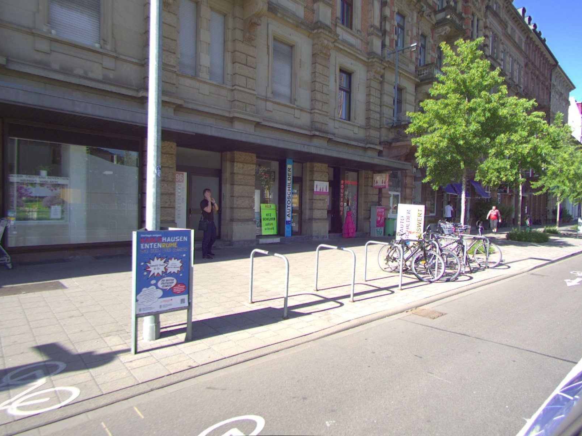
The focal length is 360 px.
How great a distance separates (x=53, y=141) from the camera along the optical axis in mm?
8256

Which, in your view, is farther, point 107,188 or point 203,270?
point 107,188

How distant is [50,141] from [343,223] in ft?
37.5

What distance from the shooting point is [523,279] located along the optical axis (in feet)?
28.8

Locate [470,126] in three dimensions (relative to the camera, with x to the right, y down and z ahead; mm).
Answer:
(6088, -2995, 12472)

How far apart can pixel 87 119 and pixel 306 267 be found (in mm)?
5982

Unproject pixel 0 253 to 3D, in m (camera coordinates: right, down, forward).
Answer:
(-5.92, 0.70, 7.18)

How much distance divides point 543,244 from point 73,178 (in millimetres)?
18456

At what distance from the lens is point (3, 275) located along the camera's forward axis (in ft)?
21.6

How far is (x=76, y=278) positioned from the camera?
6.62 meters

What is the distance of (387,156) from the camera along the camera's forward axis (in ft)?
59.8

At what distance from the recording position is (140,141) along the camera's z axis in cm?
990

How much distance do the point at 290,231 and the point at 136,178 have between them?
6.25m

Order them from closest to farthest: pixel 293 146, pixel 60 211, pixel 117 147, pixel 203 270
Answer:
pixel 203 270 < pixel 60 211 < pixel 117 147 < pixel 293 146

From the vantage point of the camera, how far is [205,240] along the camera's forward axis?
935cm

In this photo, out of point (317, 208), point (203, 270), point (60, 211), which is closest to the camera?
point (203, 270)

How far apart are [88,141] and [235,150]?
14.7 ft

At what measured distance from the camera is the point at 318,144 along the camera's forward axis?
1474cm

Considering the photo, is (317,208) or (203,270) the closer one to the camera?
(203,270)

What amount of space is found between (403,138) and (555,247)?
778 cm

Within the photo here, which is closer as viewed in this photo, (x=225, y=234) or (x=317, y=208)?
(x=225, y=234)

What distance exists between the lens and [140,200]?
9890 mm

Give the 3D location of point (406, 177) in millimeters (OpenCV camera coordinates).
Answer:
(6363, -2141, 20037)
